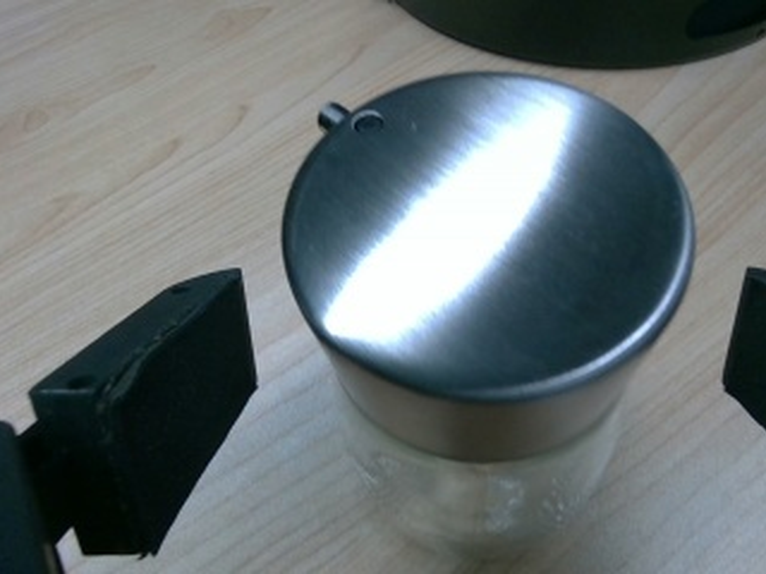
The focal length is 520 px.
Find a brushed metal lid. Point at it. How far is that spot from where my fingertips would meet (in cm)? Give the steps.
Where the fingertips would meet: pixel (489, 321), depth: about 11.4 cm
Brushed metal lid: pixel (489, 240), depth: about 7.0 cm
Ahead = object depth - fingertip depth = 7.0 - 11.4 = -4.4 cm
Right of the fingertips: about -0.4 cm
Down from the fingertips: about -1.4 cm
Total distance = sqrt(ahead^2 + right^2 + down^2) = sqrt((-4.4)^2 + (-0.4)^2 + (-1.4)^2) = 4.6 cm
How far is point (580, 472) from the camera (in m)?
0.15
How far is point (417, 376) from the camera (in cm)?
6.1
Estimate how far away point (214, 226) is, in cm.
20.0
